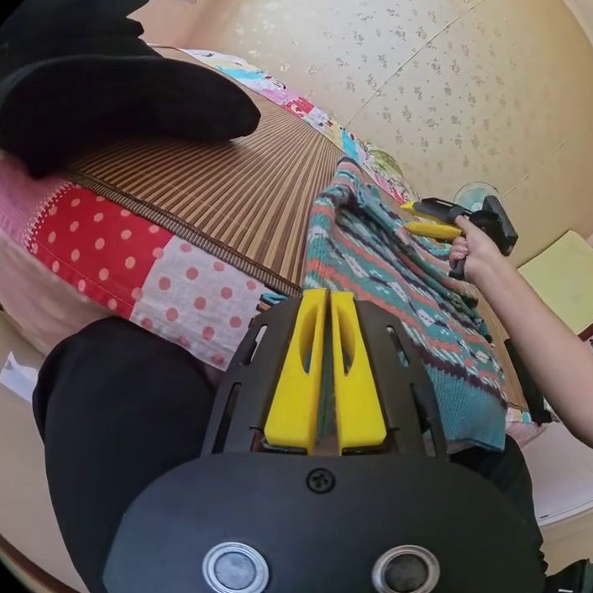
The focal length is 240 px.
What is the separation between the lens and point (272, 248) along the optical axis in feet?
0.904

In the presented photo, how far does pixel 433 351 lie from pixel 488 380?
252 mm

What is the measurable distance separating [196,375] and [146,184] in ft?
0.669

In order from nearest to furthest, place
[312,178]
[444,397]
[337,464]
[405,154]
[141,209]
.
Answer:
1. [337,464]
2. [141,209]
3. [444,397]
4. [312,178]
5. [405,154]

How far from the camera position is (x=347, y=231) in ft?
1.316

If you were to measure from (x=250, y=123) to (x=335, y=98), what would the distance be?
1.627 m

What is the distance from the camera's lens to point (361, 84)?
1.285 metres

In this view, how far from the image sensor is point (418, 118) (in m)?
1.356

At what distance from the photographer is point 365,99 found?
136.4 centimetres

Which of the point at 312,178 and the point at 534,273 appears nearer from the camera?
the point at 312,178

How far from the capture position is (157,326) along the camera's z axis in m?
0.191

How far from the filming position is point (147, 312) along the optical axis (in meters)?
0.187

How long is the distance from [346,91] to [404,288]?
180.2 centimetres

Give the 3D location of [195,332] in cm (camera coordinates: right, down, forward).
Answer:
(-9.1, 3.1, 20.2)

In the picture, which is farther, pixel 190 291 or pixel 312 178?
pixel 312 178

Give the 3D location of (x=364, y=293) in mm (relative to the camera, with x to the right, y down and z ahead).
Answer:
(84, -4, 282)

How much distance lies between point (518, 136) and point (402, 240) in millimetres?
2092

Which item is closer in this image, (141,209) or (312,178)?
(141,209)

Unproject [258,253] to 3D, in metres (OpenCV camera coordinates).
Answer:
(-0.042, -0.047, 0.257)

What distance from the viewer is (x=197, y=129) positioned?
0.295 meters

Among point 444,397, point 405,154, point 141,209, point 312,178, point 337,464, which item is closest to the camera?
point 337,464

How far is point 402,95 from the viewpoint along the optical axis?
1264 mm

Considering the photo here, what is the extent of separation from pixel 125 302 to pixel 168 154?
0.214 meters
